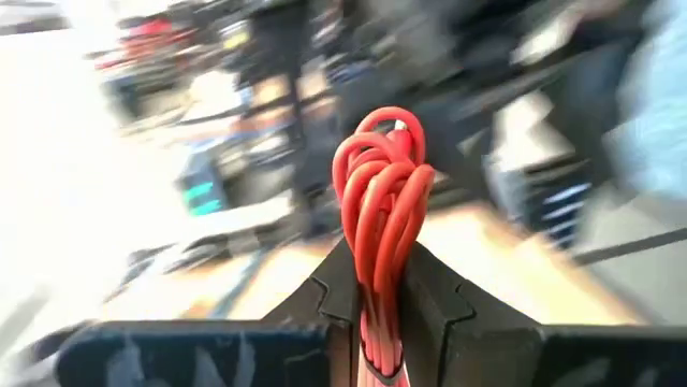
From where the picture was taken, the spot at pixel (525, 253) is about 23 inches away.
The depth of the spot at pixel (661, 257) is 67 inches.
The Euclidean distance from the spot at pixel (201, 281) to the spot at pixel (525, 253) measures 23 inches.
In camera coordinates, the spot at pixel (373, 247) has a depth of 3 inches.
The depth at the spot at pixel (201, 281) is 25 inches.
Of the two, the spot at pixel (437, 334) and the spot at pixel (476, 273), the farther is the spot at pixel (476, 273).
From the lens, the spot at pixel (221, 287) is about 24 inches away.
